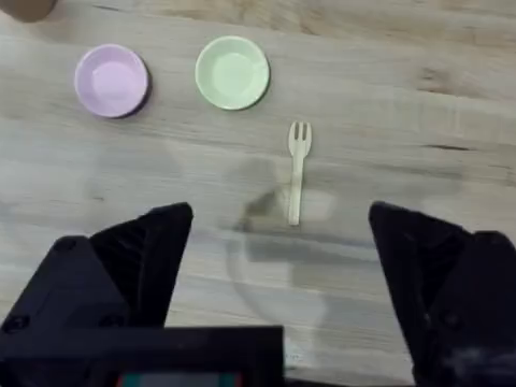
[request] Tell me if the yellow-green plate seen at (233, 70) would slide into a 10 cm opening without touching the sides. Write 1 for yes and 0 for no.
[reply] 1
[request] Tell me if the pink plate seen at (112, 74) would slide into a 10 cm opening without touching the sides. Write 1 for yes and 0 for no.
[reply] 1
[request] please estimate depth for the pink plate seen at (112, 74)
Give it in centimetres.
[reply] 43.0 cm
